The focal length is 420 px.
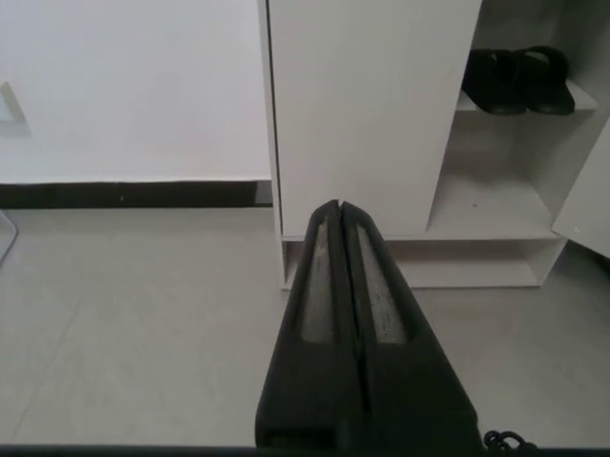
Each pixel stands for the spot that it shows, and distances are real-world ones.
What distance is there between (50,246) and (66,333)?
0.23 meters

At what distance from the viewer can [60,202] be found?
3.013ft

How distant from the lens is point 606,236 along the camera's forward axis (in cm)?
61.8

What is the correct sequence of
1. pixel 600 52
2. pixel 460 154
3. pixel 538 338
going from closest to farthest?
1. pixel 600 52
2. pixel 538 338
3. pixel 460 154

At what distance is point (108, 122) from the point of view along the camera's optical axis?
2.647 ft

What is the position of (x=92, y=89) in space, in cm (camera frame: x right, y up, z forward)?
(-38.6, 25.3, 76.5)

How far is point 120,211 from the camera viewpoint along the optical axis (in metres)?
0.93

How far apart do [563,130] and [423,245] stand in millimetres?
300

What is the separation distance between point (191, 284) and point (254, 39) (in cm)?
44.4

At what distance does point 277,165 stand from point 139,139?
0.40 metres

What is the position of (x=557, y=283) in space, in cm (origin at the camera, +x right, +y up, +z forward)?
(47.0, -10.3, 78.0)

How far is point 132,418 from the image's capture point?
1.986ft

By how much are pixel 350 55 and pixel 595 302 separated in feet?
2.08

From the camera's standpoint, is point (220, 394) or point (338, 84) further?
point (220, 394)

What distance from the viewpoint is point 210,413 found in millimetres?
606

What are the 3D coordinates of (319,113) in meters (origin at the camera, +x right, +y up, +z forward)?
(0.018, 0.142, 0.522)

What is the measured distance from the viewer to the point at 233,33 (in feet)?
2.31

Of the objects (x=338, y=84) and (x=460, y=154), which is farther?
(x=460, y=154)

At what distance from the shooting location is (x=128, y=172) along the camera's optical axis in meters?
0.88

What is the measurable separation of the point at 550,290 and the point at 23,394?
898 mm

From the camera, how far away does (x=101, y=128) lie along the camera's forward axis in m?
0.82

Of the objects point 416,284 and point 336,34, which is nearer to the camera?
point 336,34

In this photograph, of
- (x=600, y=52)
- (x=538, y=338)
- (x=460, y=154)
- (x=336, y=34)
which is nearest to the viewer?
(x=336, y=34)
